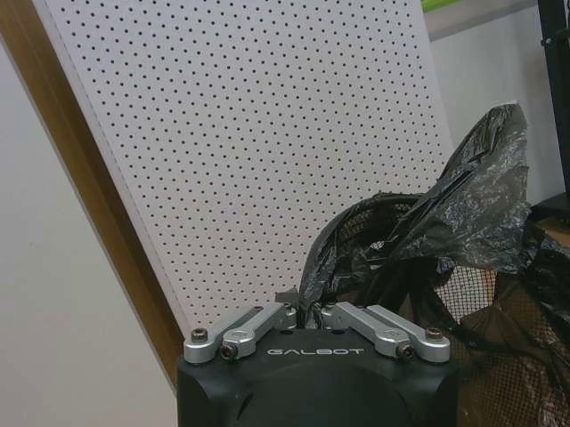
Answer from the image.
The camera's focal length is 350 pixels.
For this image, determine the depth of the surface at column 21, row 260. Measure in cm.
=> Roughly 56.2 centimeters.
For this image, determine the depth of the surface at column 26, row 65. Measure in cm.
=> Roughly 53.2 centimeters.
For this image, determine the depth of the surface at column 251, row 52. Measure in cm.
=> Roughly 51.4 centimeters.
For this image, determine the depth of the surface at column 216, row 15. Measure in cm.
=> Roughly 49.9 centimeters.
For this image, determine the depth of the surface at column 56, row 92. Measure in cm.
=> Roughly 57.4 centimeters.
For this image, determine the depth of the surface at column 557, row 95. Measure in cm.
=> Roughly 102.2 centimeters.
